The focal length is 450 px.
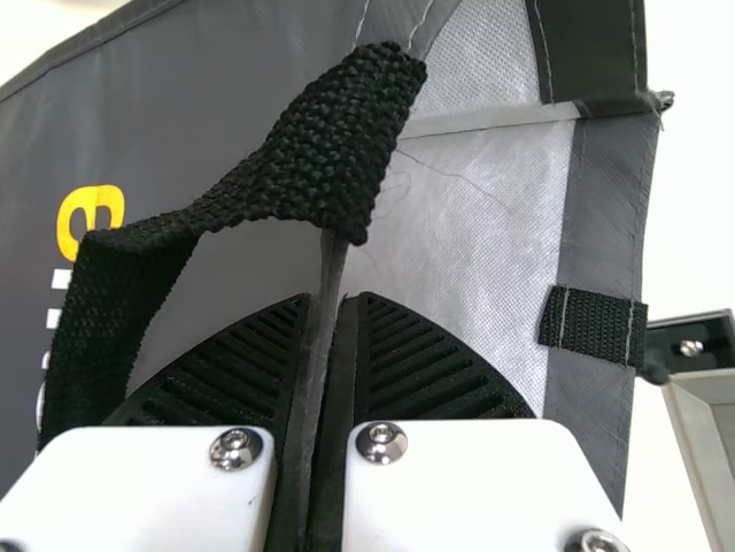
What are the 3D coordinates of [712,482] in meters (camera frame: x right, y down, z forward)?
(0.371, 0.223, 0.481)

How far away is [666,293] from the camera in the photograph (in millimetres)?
427

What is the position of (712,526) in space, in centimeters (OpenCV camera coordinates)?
(37.6, 27.4, 48.9)

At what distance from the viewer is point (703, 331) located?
13.35 inches

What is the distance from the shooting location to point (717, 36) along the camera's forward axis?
1.311ft

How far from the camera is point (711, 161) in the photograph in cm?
41.7

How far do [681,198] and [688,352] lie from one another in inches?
6.79

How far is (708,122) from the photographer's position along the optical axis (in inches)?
16.32

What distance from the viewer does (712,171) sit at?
0.419 meters

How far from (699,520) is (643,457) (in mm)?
79

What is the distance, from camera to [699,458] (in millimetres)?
486

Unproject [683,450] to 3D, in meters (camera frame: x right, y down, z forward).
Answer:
(0.351, 0.194, 0.496)

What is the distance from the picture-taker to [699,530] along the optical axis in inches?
19.66

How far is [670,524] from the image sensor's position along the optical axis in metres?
0.516
